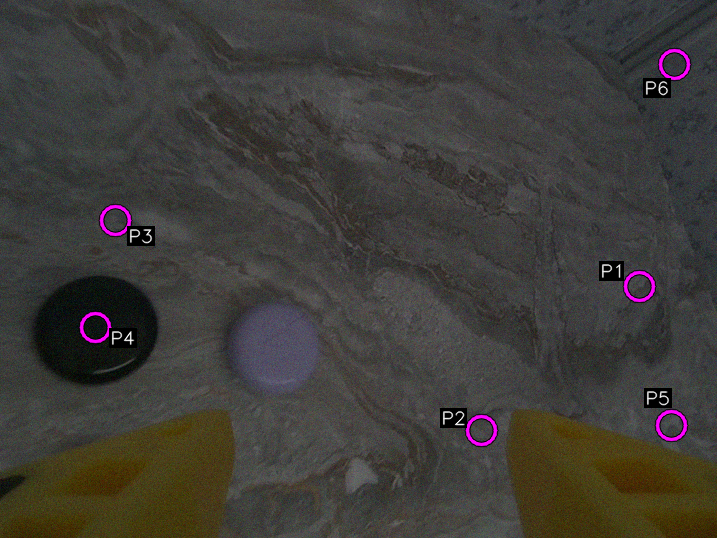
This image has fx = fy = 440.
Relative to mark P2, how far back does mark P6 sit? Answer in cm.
34.8 cm
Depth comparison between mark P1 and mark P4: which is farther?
Mark P1
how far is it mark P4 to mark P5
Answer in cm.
51.9 cm
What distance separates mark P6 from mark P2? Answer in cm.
67.4 cm
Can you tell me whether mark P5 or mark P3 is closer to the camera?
Mark P3
